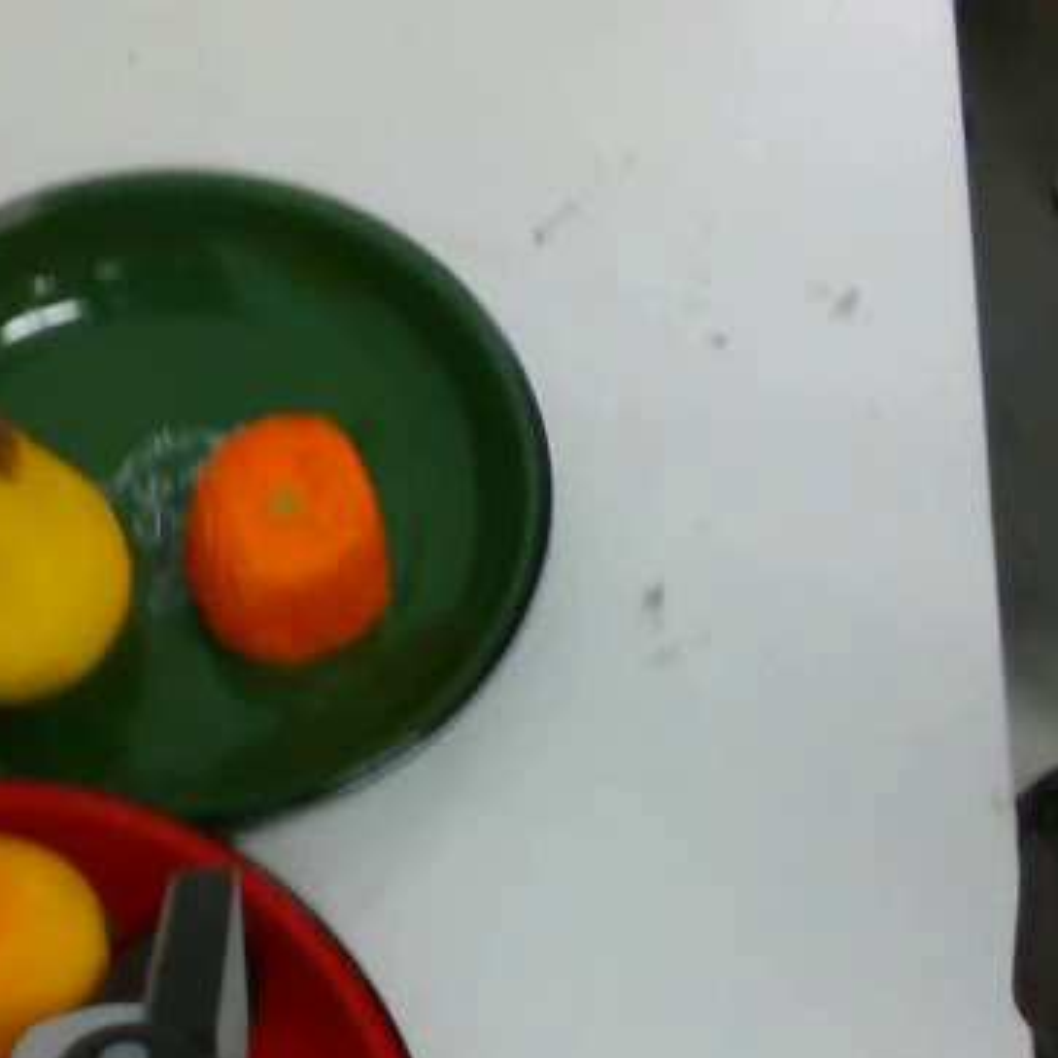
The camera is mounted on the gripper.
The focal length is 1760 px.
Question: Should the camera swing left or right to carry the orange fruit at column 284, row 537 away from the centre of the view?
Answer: Right.

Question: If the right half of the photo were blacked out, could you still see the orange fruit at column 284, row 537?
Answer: Yes.

